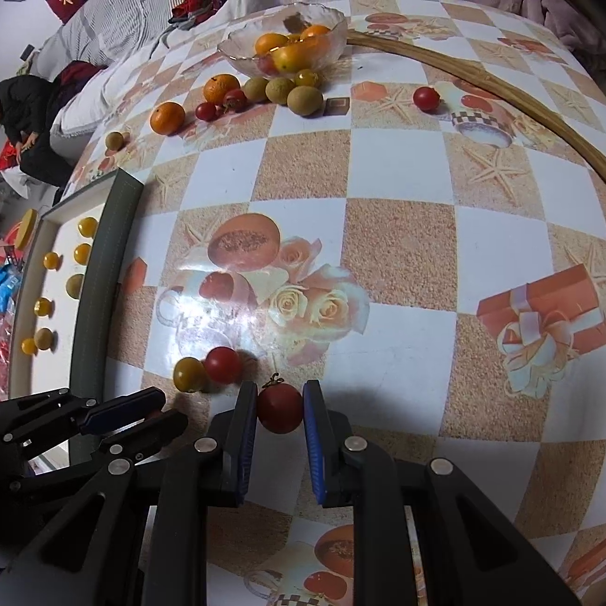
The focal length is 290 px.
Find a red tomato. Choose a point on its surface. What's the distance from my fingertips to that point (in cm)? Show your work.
Where the fingertips would meet: at (280, 397), depth: about 12.9 cm
Red tomato: at (221, 365), depth: about 15.3 cm
Forward = object depth - fingertip depth = 15.3 - 12.9 = 2.4 cm
Right of the fingertips: about -3.2 cm
Down from the fingertips: about -1.1 cm
Straight-line distance = sqrt(forward^2 + right^2 + down^2) = sqrt(2.4^2 + (-3.2)^2 + (-1.1)^2) = 4.1 cm
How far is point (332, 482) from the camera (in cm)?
6.8
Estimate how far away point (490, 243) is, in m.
0.123
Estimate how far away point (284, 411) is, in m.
0.110
